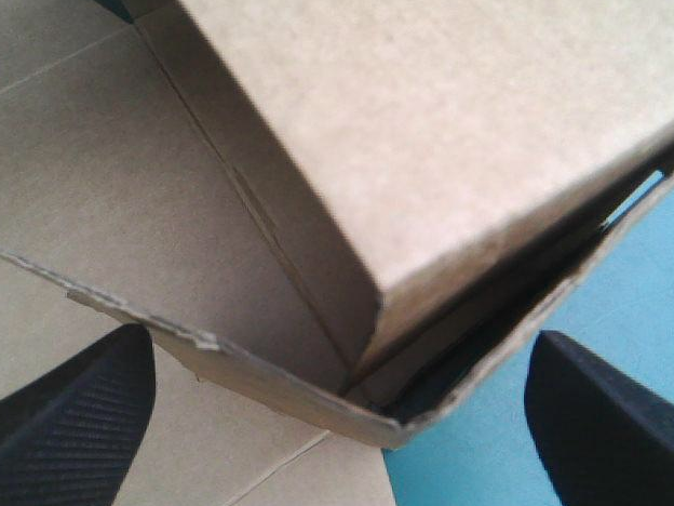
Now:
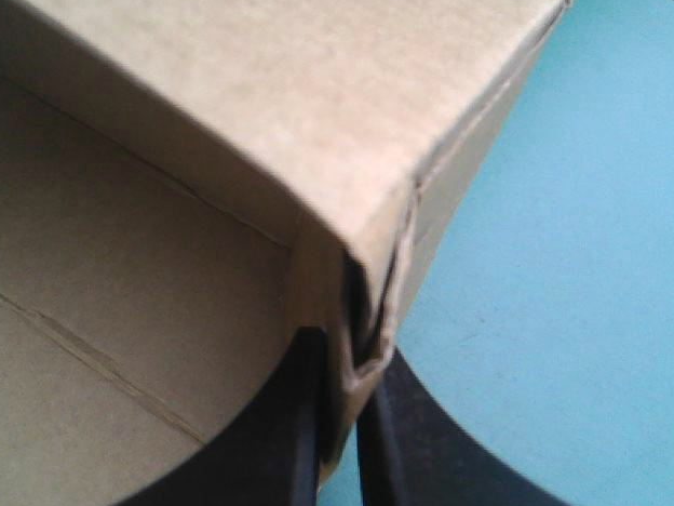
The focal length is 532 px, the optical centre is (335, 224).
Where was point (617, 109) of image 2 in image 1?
out of view
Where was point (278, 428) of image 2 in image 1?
on the gripper
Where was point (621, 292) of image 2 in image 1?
out of view
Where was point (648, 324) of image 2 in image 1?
out of view
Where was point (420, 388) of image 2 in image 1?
on the gripper
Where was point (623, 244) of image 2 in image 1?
out of view
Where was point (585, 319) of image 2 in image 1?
out of view
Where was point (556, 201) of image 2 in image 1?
out of view
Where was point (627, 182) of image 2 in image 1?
out of view
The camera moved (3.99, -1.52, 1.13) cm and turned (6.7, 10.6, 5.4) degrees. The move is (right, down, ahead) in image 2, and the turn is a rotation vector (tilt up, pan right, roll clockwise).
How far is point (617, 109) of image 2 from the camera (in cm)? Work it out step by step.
Same point in image 1: out of view, so can't triangulate
Depth by eye ≈ 34.8 cm
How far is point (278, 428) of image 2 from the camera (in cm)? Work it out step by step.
Same point in image 1: it moves with the camera, so can't triangulate
Depth by eye ≈ 7.8 cm
